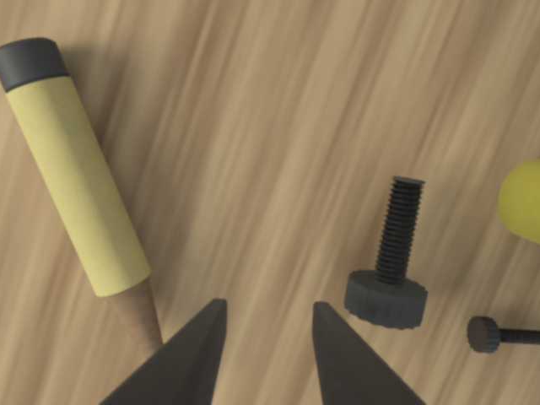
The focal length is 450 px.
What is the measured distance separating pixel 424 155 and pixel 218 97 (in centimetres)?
6.8

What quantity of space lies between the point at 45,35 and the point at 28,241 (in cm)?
6.0

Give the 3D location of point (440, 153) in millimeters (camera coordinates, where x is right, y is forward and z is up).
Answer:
(55, 144, 16)

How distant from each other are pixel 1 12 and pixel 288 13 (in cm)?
7.9

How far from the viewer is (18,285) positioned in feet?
0.45

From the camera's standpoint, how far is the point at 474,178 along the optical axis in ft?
0.48

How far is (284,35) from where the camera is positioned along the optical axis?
0.432 ft

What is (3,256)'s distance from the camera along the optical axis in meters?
0.13

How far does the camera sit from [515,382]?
6.41 inches

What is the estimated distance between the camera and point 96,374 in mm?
144

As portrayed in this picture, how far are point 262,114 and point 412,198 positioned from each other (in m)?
0.05

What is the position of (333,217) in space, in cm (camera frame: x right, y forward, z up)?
(2.1, 14.4, -0.5)

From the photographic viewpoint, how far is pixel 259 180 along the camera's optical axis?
0.14 meters

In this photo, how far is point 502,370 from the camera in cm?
16.1
